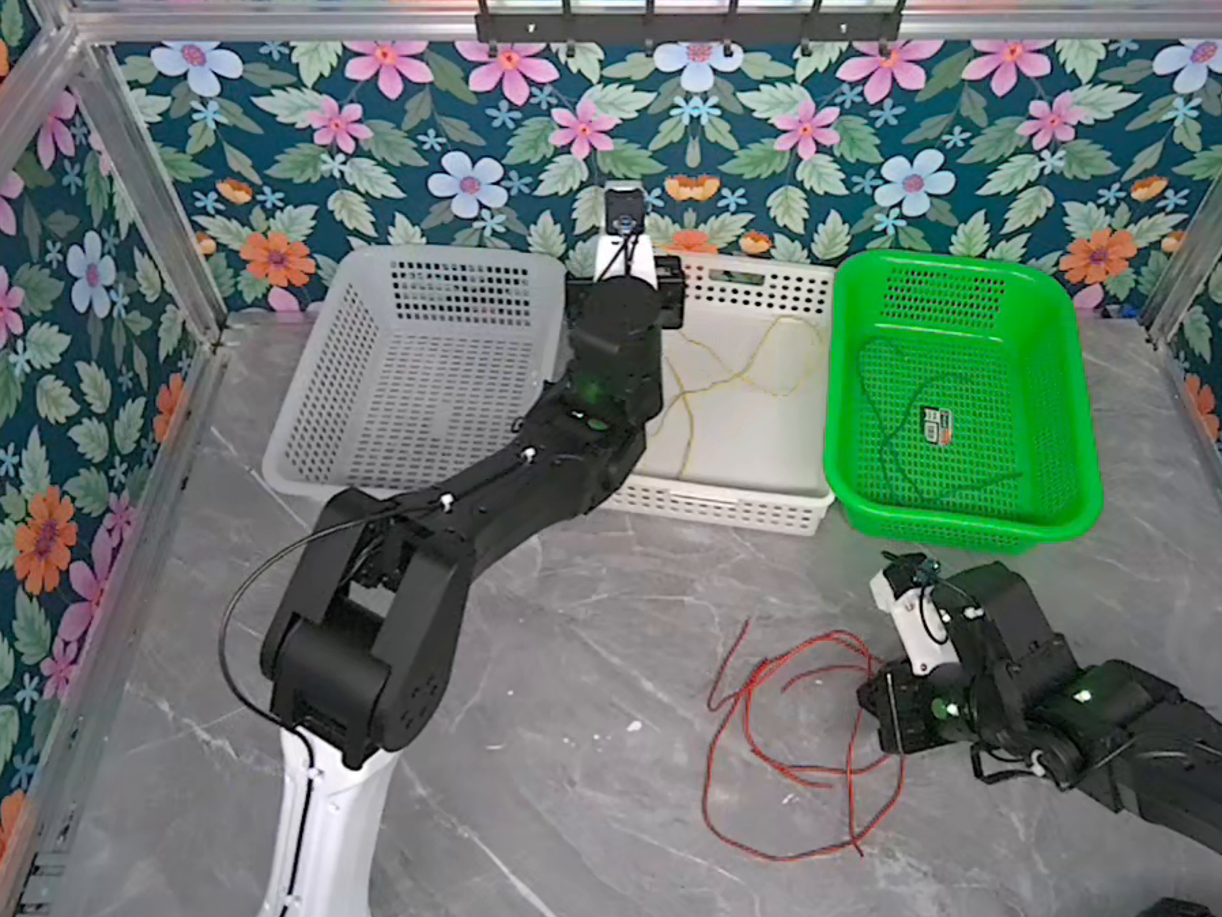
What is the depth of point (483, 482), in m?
0.635
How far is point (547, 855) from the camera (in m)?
0.837
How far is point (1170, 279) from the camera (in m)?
1.197
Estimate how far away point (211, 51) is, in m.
0.981
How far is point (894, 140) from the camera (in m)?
1.074
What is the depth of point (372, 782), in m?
0.574
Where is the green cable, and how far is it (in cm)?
(889, 442), 109.4 cm
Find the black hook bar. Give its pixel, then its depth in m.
(568, 25), 0.934 m
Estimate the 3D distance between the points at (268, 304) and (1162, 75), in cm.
104.6
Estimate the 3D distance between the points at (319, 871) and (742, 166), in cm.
80.6
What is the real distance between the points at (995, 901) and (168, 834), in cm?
69.3
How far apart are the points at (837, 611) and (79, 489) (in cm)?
76.8
